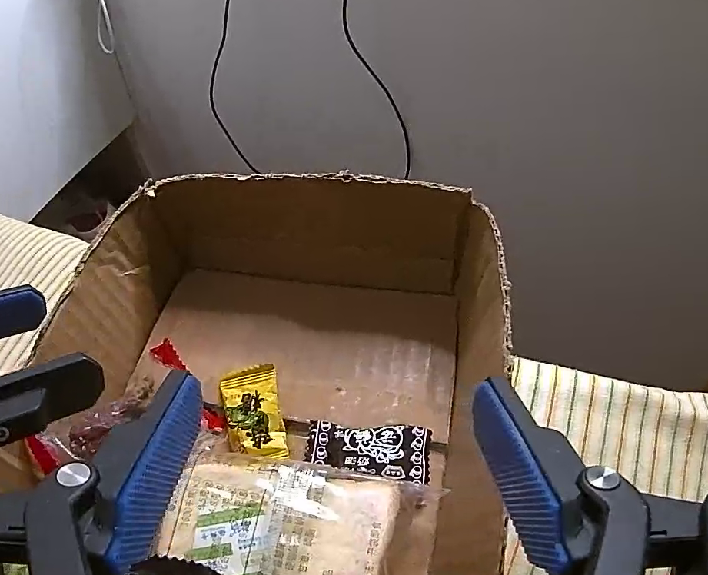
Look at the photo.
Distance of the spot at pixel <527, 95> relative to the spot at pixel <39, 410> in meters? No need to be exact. 0.44 m.
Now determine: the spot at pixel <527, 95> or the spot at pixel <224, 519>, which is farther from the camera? The spot at pixel <527, 95>.
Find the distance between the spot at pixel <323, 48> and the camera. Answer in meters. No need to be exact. 0.44 m.
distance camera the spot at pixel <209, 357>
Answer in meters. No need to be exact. 0.22 m.
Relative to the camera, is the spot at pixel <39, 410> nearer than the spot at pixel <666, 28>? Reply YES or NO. YES.
